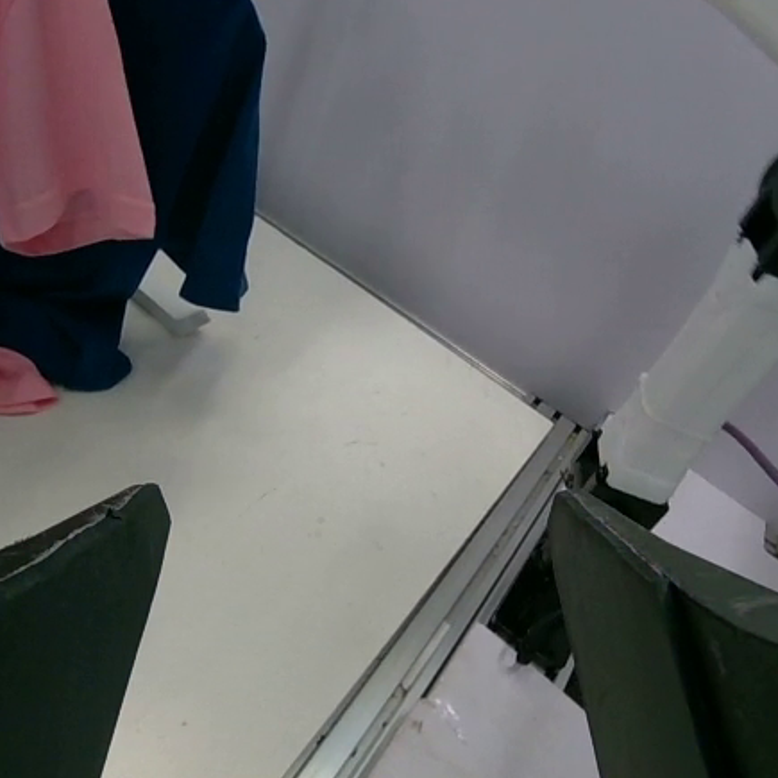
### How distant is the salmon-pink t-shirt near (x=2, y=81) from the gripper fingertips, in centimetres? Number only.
42.1

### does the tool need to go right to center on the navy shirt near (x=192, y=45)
No.

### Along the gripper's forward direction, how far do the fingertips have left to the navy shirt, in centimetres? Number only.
41.8

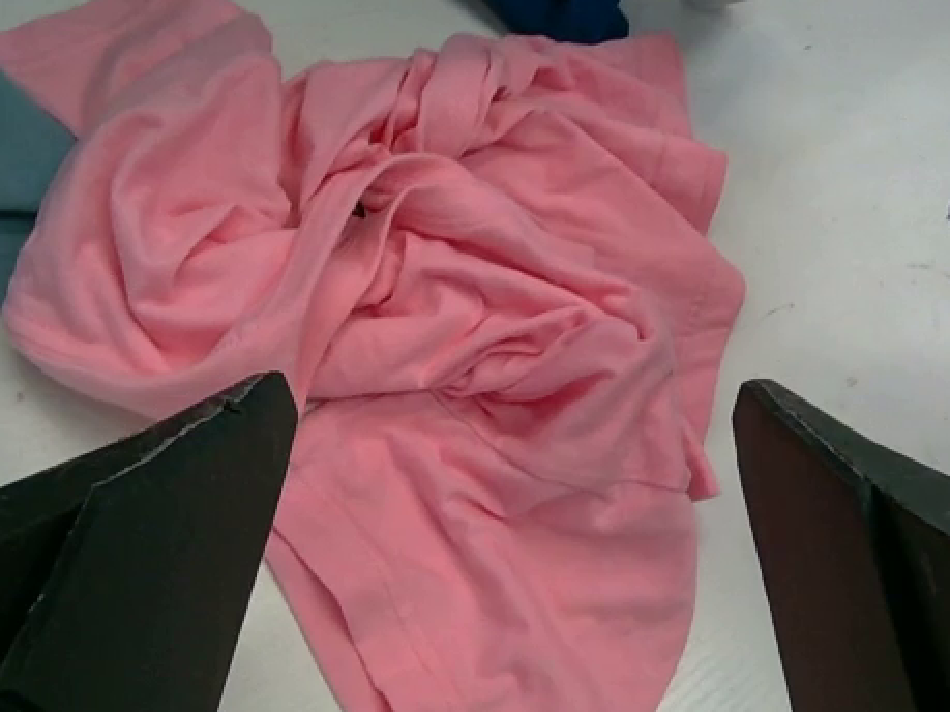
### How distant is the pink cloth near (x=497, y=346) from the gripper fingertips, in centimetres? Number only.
15.7

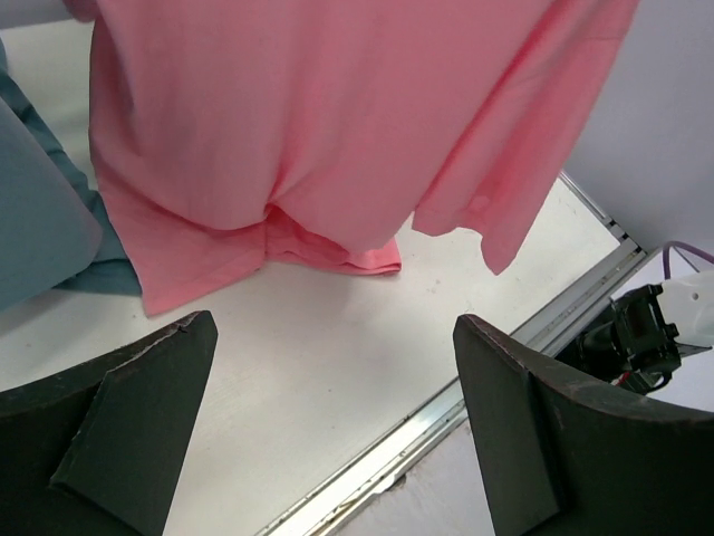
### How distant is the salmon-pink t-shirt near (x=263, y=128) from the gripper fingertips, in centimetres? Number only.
25.5

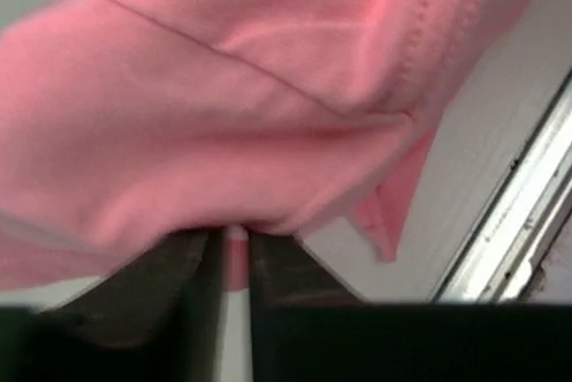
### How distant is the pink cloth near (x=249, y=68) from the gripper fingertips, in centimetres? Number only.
5.2

